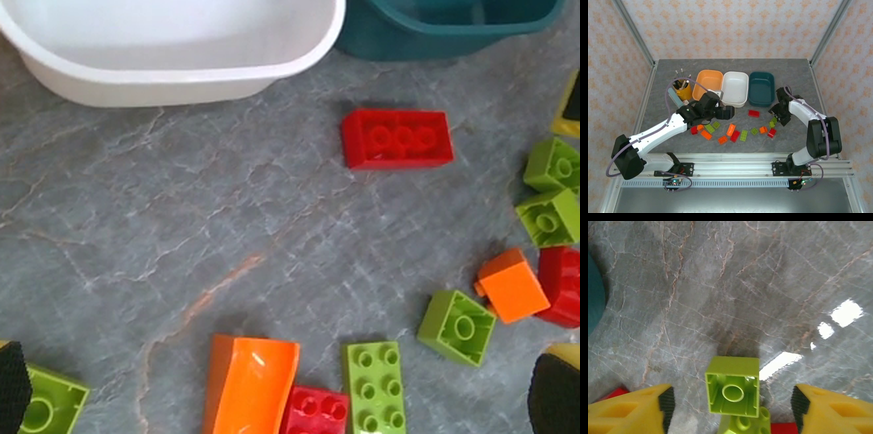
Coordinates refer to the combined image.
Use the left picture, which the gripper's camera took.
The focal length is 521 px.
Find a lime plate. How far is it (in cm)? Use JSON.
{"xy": [375, 406], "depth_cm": 27.4}
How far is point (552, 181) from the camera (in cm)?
34.0
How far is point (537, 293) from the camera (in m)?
0.306
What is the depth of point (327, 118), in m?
0.316
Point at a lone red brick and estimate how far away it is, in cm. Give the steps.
Pixel: (395, 138)
Edge pixels: (340, 139), (451, 139)
Size in pixels = 451 - 340 = 111 px
Physical size ~ 6.9 cm
Depth = focal length * physical size / size in pixels = 521 * 6.9 / 111 = 32.4 cm
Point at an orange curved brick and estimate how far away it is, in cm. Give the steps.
Pixel: (246, 406)
Edge pixels: (205, 406), (283, 416)
Size in pixels = sqrt((283 - 205)**2 + (416 - 406)**2) = 79 px
Physical size ~ 3.7 cm
Depth = focal length * physical size / size in pixels = 521 * 3.7 / 79 = 24.4 cm
